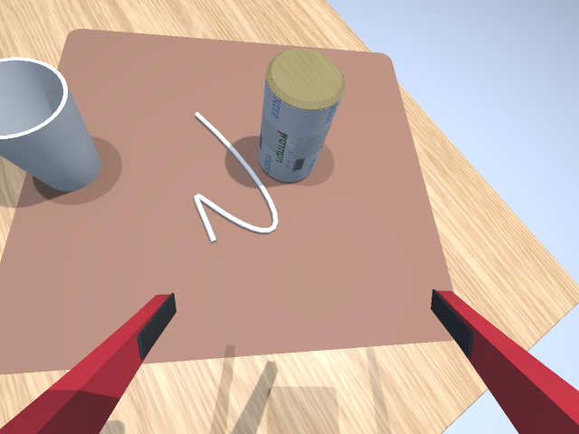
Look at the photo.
gripper-frame in-plane gripper move to the can: 0 centimeters to the left and 9 centimeters up
nearest fingertip candidate the cup vs the spot at 369,277: the spot at 369,277
the can distance from lens: 25 centimeters
tip-to-spot at 99,191 offset: 20 centimeters to the left, 1 centimeter up and 19 centimeters forward
the spot at 100,109 ahead of fingertips along the gripper's pointing direction: 25 centimeters
Wrist image vertical direction from the gripper's centerline for the spot at 100,109: up
the spot at 100,109 left/right of gripper: left
